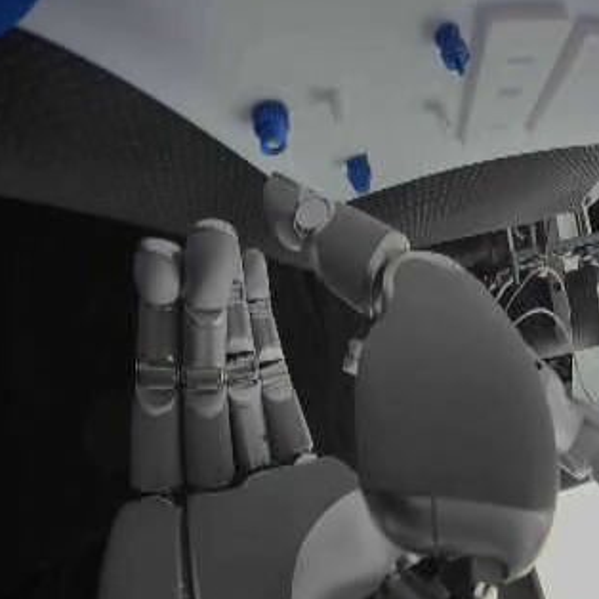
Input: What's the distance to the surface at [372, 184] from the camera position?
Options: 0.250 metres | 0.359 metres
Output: 0.250 metres
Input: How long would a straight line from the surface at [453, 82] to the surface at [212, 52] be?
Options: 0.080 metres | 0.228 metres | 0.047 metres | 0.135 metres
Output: 0.135 metres
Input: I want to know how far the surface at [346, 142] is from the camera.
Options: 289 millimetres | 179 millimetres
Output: 179 millimetres
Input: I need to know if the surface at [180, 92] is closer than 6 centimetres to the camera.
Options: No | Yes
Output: No
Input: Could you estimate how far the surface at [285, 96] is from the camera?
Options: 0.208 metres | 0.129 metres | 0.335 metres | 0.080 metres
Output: 0.129 metres
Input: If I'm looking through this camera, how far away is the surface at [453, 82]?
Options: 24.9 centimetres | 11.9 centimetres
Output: 11.9 centimetres
